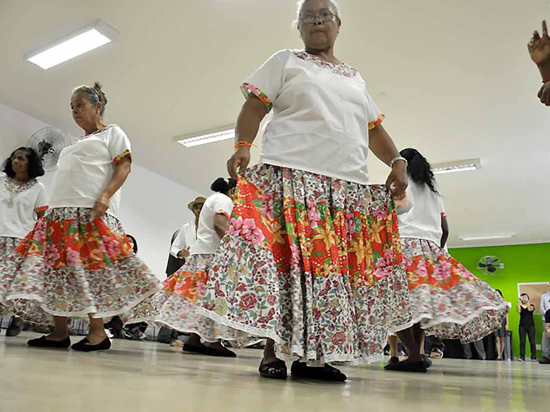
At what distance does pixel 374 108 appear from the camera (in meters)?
2.20

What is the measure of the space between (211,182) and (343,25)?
6259mm

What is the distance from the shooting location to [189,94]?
669 cm

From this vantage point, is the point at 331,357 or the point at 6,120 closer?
the point at 331,357

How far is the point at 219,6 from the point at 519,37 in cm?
288

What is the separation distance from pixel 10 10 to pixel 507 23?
15.5 ft

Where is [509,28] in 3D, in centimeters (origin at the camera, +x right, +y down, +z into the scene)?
(220, -166, 486)

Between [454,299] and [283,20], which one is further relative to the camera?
[283,20]

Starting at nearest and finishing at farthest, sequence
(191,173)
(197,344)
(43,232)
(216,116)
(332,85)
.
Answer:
1. (332,85)
2. (43,232)
3. (197,344)
4. (216,116)
5. (191,173)

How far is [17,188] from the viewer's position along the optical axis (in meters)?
4.39

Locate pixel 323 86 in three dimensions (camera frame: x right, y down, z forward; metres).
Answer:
(0.18, -0.45, 1.96)

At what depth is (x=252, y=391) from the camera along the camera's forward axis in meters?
1.34

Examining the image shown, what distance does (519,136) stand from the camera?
24.4 ft

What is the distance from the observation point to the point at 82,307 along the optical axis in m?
2.78

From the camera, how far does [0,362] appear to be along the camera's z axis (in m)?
1.65

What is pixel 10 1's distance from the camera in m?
5.00

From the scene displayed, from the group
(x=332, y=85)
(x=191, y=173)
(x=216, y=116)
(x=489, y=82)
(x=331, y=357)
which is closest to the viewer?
(x=331, y=357)

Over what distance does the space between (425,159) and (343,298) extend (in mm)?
2064

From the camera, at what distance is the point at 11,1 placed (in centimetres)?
499

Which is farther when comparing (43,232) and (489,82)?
(489,82)

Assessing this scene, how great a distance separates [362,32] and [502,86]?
203 cm

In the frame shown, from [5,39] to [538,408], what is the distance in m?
6.11

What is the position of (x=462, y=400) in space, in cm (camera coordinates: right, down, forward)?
(50, 52, 140)
